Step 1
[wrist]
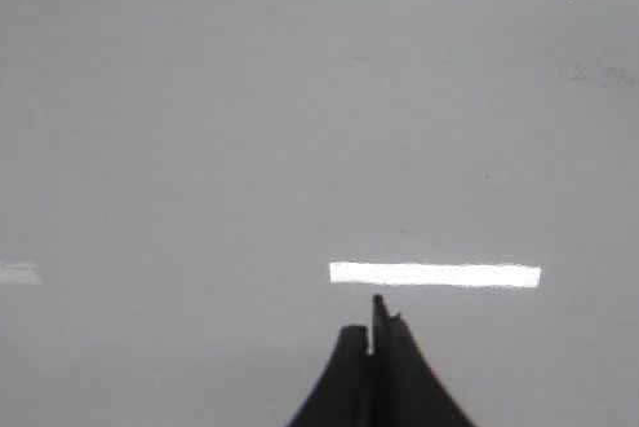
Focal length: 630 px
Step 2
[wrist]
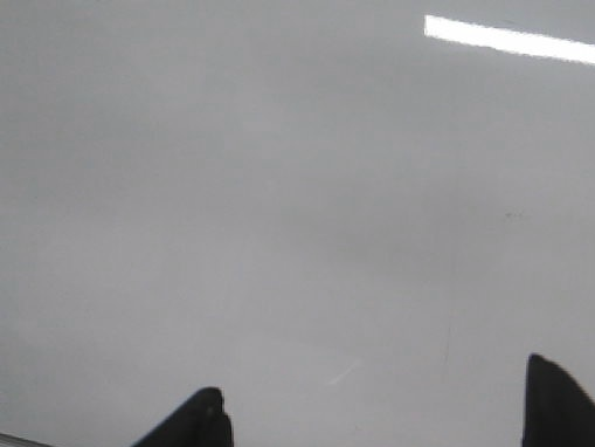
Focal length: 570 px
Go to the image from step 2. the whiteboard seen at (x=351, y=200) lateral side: Left.
